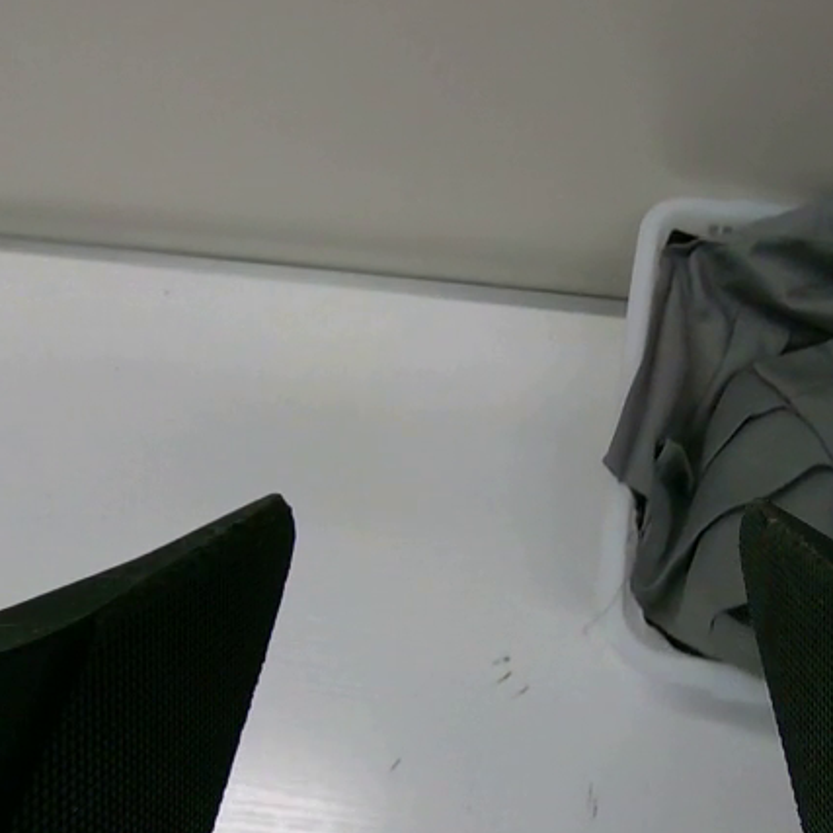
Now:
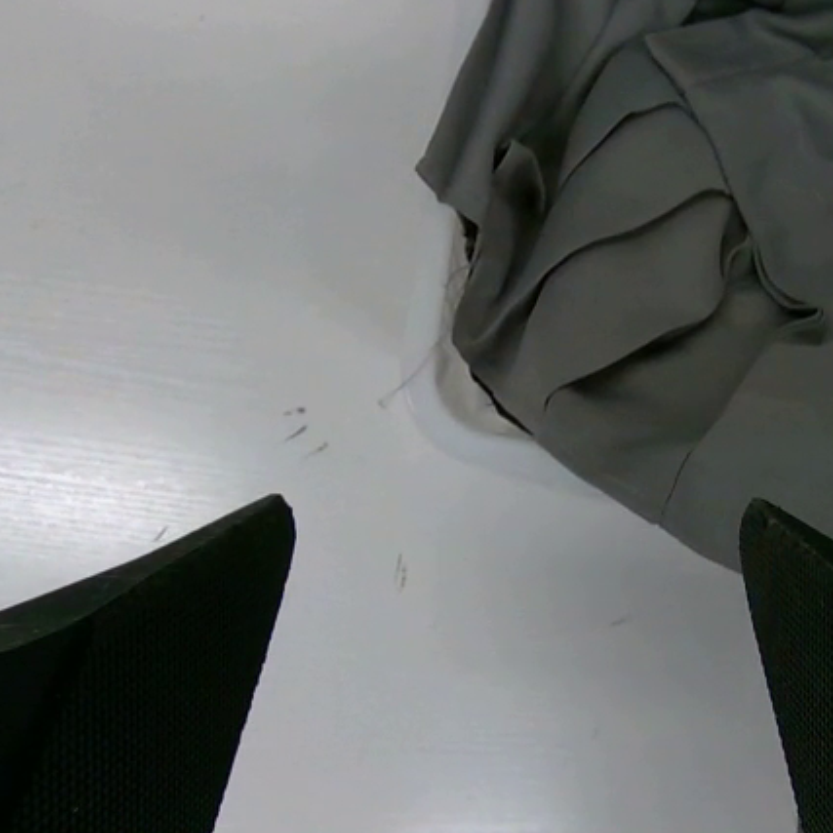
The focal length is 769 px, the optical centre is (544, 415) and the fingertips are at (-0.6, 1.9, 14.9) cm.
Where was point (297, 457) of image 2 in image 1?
[503, 699]
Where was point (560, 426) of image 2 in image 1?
[726, 643]
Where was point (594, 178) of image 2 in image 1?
[728, 463]
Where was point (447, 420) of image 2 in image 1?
[637, 645]
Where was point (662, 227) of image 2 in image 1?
[786, 495]
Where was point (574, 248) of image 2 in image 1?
[719, 514]
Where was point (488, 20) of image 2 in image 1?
[643, 362]
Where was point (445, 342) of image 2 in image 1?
[626, 587]
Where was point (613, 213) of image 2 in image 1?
[746, 486]
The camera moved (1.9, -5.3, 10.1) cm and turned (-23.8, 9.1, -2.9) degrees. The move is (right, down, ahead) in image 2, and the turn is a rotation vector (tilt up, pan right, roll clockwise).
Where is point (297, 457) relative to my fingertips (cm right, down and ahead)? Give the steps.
Match in image 1: (503, 699)
Lens distortion: small
Corrected for the turn = (503, 699) rotated by (23.8, -9.1, 2.9) degrees = (377, 364)
Disparity in y = 364 - 457 = -93 px
Pixels from centre = 364 - 415 = -51 px
Depth = (focal length * move down - pixels from centre * move ahead) / disparity = (769 * (-5.3) - (-51) * 10.1) / (-93) = (-4075.7 - (-515.1)) / (-93) = -3560.6 / (-93) = 38.3 cm
Right of the camera = (x - centre x) * depth / focal length = (297 - 544) * 38.3 / 769 = -12.3 cm
Down from the camera = (y - centre y) * depth / focal length = (457 - 415) * 38.3 / 769 = 2.1 cm
From the fingertips = (right, down, depth) - fingertips = (-12.3, 2.1, 38.3) - (-0.6, 1.9, 14.9) = (-11.7, 0.2, 23.4) cm
Between the fingers? no
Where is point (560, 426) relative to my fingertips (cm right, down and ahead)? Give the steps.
Match in image 1: (726, 643)
Lens distortion: small
Corrected for the turn = (726, 643) rotated by (23.8, -9.1, 2.9) degrees = (592, 320)
Disparity in y = 320 - 426 = -106 px
Pixels from centre = 320 - 415 = -95 px
Depth = (focal length * move down - pixels from centre * move ahead) / disparity = (769 * (-5.3) - (-95) * 10.1) / (-106) = (-4075.7 - (-959.5)) / (-106) = -3116.2 / (-106) = 29.4 cm
Right of the camera = (x - centre x) * depth / focal length = (560 - 544) * 29.4 / 769 = 0.6 cm
Down from the camera = (y - centre y) * depth / focal length = (426 - 415) * 29.4 / 769 = 0.4 cm
From the fingertips = (right, down, depth) - fingertips = (0.6, 0.4, 29.4) - (-0.6, 1.9, 14.9) = (1.2, -1.5, 14.5) cm
Between the fingers? no
